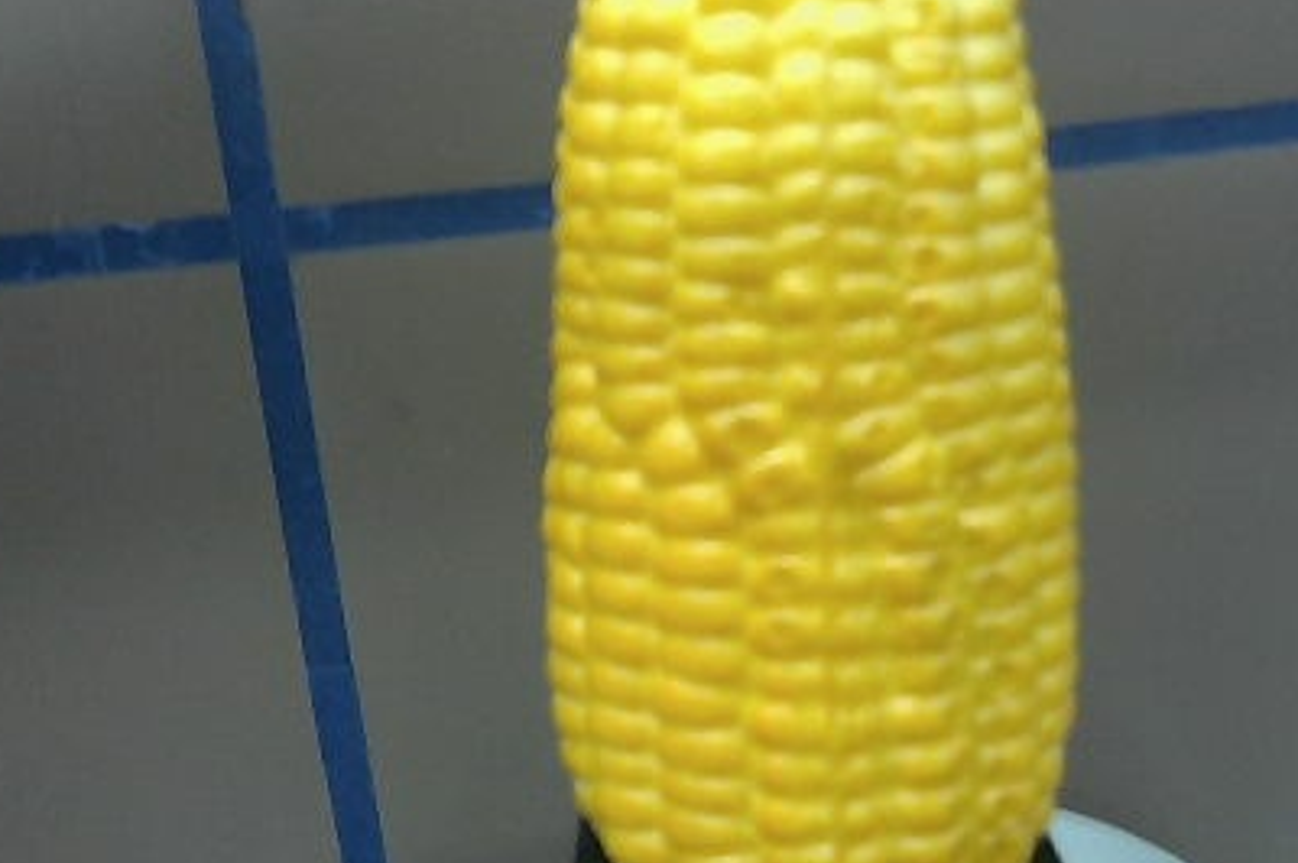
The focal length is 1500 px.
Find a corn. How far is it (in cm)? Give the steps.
Pixel: (812, 520)
Opposite edges: (553, 343), (1062, 343)
Apparent size = 1062 - 553 = 509 px
Physical size ≈ 4.3 cm
Depth = focal length × physical size / apparent size = 1500 × 4.3 / 509 = 12.7 cm
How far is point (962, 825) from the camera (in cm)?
12.4
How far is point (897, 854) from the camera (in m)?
0.123
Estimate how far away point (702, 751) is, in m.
0.122
